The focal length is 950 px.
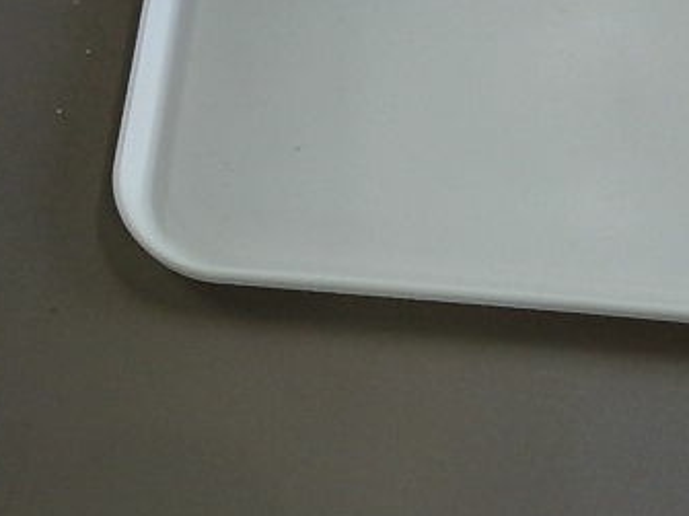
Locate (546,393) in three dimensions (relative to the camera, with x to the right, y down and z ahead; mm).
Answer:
(58, 39, 280)

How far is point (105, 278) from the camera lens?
0.28m

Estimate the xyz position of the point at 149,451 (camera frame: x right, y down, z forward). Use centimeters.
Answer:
(-5.5, 5.5, 26.4)

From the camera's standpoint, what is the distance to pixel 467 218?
0.986 ft

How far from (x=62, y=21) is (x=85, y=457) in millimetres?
151

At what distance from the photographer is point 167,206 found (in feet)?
0.96

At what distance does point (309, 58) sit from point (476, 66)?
0.06 metres

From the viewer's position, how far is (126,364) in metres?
0.27

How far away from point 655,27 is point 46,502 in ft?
0.82

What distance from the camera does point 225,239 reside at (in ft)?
0.95

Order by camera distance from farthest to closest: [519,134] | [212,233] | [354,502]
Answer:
[519,134]
[212,233]
[354,502]

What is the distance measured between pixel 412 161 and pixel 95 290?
0.354 feet

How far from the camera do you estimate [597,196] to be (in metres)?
0.31

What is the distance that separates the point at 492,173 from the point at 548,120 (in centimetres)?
2.8

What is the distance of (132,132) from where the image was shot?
295 millimetres

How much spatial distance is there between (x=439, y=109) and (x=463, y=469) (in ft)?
0.39

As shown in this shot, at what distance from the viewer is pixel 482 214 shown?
0.30 meters

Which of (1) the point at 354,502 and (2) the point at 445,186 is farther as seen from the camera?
(2) the point at 445,186

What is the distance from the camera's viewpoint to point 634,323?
291mm

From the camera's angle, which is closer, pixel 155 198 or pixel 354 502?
pixel 354 502

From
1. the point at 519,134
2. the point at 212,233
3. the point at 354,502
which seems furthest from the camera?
the point at 519,134

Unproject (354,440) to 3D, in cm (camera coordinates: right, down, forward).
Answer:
(0.3, 5.2, 27.0)

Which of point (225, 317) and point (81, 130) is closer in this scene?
point (225, 317)
